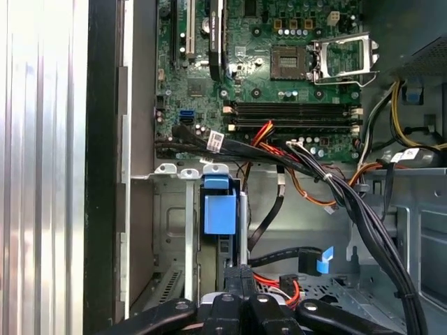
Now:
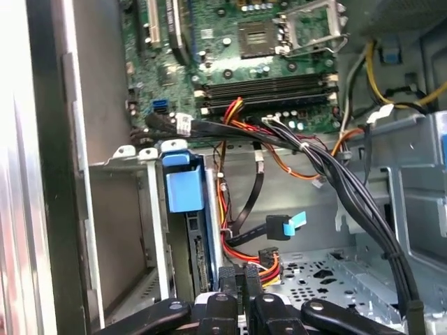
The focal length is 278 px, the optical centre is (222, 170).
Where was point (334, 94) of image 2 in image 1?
[358, 127]
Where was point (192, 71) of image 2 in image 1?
[222, 86]
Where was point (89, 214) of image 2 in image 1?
[126, 227]
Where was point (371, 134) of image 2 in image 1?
[394, 174]
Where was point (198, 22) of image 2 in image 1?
[233, 39]
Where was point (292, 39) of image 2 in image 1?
[323, 68]
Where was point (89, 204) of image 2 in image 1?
[127, 217]
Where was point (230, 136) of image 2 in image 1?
[257, 158]
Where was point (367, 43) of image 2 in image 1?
[394, 82]
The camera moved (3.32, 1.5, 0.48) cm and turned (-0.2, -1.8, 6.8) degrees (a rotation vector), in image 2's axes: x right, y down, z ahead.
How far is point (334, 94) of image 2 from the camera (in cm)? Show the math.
Same point in image 1: (358, 127)
Lens distortion: small
Without the rotation = (358, 127) rotated by (0.2, 1.8, -6.8) degrees = (363, 109)
Parallax in x = 363 - 334 = 29 px
Pixels from centre = 363 - 222 = 141 px
Depth = (focal length * move right - pixels from centre * move ahead) / parallax = (278 * 3.32 - 141 * 0.48) / 29 = (922.96 - 67.68) / 29 = 855.28 / 29 = 29.5 cm
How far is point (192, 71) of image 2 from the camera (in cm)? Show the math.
Same point in image 1: (222, 86)
Lens distortion: small
Without the rotation = (222, 86) rotated by (0.2, 1.8, -6.8) degrees = (221, 85)
Parallax in x = 221 - 192 = 29 px
Pixels from centre = 221 - 222 = -1 px
Depth = (focal length * move right - pixels from centre * move ahead) / parallax = (278 * 3.32 - (-1) * 0.48) / 29 = (922.96 - (-0.48)) / 29 = 923.44 / 29 = 31.8 cm
